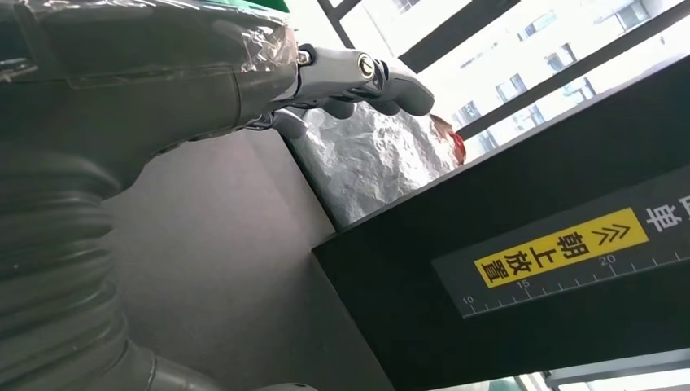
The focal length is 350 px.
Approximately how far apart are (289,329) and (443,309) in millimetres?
113

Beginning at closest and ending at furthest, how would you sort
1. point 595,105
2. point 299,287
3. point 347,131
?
1. point 595,105
2. point 299,287
3. point 347,131

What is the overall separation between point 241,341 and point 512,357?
18.5cm

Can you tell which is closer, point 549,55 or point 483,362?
point 483,362

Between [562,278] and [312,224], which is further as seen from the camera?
[312,224]

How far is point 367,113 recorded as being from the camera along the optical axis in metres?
0.40

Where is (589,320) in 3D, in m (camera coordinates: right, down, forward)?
(0.151, 0.077, 0.216)

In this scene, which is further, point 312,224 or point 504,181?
point 312,224

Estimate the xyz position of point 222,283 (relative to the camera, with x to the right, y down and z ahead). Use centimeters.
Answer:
(-7.6, 5.2, 21.2)

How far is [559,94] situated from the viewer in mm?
2367

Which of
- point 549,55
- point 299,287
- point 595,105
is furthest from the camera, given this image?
point 549,55

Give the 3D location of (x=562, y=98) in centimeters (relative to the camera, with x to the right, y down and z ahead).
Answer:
(146.7, -67.5, 236.3)

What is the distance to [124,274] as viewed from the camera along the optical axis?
170 millimetres

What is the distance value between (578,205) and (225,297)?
8.47 inches

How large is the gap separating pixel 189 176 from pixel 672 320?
0.30 meters

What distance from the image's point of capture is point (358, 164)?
0.37m

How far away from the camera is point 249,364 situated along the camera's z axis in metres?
0.20

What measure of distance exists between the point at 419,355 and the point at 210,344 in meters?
0.17

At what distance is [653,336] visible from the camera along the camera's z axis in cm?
20.3

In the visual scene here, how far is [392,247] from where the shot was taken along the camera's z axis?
26.3cm

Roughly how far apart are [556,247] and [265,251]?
193 millimetres

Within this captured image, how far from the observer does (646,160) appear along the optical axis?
18.3 centimetres

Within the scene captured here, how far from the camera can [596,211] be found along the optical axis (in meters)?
0.20
